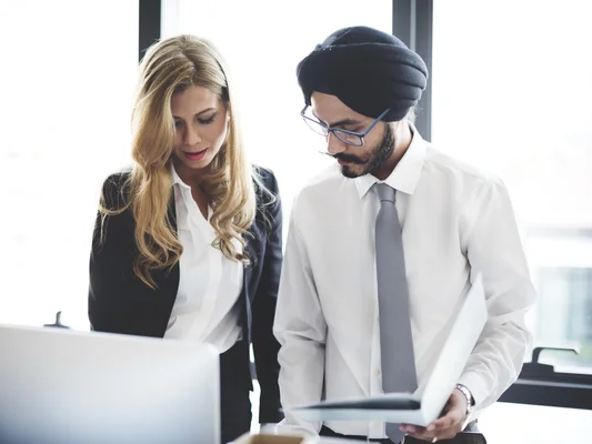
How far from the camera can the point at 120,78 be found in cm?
287

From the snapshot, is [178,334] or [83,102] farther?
[83,102]

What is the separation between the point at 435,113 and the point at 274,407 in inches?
44.9

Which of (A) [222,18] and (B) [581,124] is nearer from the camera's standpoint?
(B) [581,124]

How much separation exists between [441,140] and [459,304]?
0.89 m

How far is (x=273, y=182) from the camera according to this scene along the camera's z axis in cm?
208

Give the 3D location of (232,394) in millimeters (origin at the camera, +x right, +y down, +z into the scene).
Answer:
(-184, 502, 1936)

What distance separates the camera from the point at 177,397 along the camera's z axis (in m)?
0.86

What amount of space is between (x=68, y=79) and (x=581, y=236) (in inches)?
86.5

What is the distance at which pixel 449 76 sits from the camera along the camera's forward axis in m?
2.31

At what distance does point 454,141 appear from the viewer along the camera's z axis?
2315mm

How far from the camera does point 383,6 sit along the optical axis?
2394 mm

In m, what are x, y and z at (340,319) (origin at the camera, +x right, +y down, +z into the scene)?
(0.11, 0.24, 1.65)

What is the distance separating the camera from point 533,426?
7.33 ft

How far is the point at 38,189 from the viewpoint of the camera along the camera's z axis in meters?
3.04

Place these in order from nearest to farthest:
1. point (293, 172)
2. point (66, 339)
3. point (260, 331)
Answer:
point (66, 339)
point (260, 331)
point (293, 172)

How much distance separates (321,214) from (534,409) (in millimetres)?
1113

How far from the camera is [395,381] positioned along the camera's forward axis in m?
1.53

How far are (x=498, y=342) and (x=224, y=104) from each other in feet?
3.24

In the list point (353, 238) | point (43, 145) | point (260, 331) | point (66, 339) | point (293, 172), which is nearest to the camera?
point (66, 339)

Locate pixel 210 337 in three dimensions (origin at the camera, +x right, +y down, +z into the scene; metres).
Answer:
(-0.24, 0.32, 1.87)

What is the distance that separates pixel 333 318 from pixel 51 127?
6.21 feet
